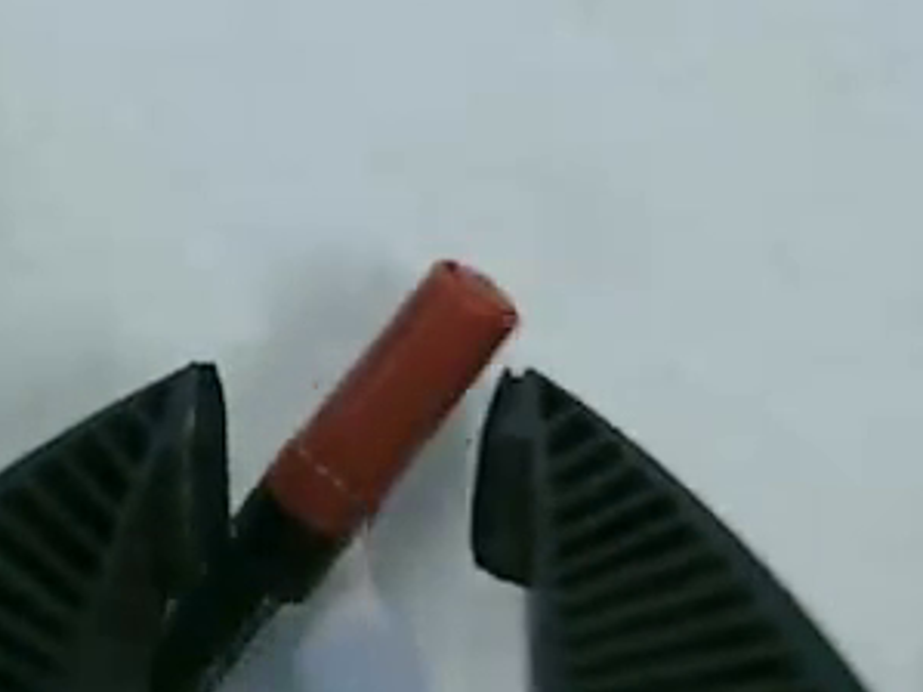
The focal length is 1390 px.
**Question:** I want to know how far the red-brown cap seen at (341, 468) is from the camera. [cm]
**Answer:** 13.2 cm

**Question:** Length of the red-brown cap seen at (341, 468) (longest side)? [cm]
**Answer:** 2.9 cm

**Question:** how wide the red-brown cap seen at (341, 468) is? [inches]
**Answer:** 0.4 in

